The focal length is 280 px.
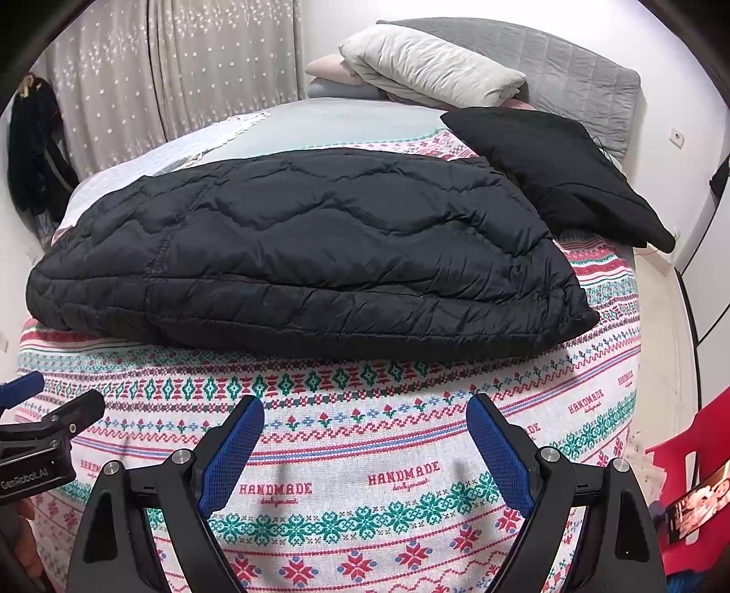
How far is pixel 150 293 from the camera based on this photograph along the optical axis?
151 millimetres

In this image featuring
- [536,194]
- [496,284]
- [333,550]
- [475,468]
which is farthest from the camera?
[536,194]

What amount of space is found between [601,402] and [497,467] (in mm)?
158

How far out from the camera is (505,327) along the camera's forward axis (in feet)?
0.51

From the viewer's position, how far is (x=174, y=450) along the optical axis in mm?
133

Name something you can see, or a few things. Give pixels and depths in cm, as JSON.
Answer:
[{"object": "smaller black garment", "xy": [561, 178], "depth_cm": 31.2}]

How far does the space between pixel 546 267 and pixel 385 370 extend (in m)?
0.14

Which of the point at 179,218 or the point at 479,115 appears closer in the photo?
the point at 179,218

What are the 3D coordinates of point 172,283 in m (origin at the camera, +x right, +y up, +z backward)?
(-0.127, 0.023, -0.151)

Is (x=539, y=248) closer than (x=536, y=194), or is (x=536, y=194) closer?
(x=539, y=248)

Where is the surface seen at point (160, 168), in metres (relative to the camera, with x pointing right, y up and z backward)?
(-0.611, 0.444, -0.577)

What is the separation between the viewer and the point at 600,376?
17.2 cm

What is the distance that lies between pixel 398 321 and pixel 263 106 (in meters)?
2.65

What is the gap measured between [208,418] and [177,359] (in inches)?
2.34

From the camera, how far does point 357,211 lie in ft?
0.59

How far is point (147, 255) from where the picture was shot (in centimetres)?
15.5

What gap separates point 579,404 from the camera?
158 millimetres

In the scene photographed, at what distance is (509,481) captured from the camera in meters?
0.07
